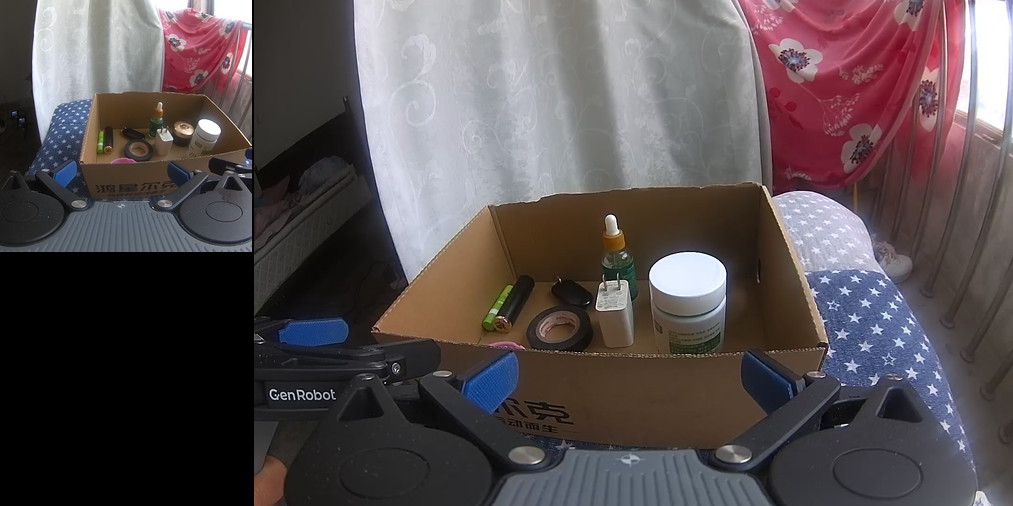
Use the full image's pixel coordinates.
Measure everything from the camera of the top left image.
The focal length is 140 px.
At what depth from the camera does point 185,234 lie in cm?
4.0

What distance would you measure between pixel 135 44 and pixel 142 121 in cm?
80.0

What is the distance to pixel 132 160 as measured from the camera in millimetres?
286

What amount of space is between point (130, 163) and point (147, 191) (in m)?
0.09

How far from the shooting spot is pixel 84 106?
50.6cm

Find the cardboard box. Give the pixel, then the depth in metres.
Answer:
(131,182), 0.206 metres

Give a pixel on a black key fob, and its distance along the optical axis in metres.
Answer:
[133,134], 0.373 metres

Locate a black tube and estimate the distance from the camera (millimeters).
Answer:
(108, 140), 341 millimeters

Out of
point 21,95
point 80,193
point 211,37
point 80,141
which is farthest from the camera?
point 21,95

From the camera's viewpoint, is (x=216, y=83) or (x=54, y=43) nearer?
(x=54, y=43)

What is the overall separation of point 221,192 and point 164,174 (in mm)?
144

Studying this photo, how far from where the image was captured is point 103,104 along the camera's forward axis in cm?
35.9

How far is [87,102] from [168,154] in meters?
0.35

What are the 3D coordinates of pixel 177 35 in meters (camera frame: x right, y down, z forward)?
(0.525, -0.921, 1.203)

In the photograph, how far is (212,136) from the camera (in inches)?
9.30

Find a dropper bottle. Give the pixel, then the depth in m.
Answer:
(157, 122), 0.351 m

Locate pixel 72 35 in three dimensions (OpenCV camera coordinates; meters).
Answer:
(-0.193, -0.333, 0.436)

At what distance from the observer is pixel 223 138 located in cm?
28.7

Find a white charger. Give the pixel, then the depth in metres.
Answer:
[164,142], 0.308 metres

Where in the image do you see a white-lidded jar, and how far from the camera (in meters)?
[205, 138], 0.244 meters

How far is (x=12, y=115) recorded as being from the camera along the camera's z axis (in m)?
1.08

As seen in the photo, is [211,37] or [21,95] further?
[21,95]

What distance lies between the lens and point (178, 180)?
0.350ft
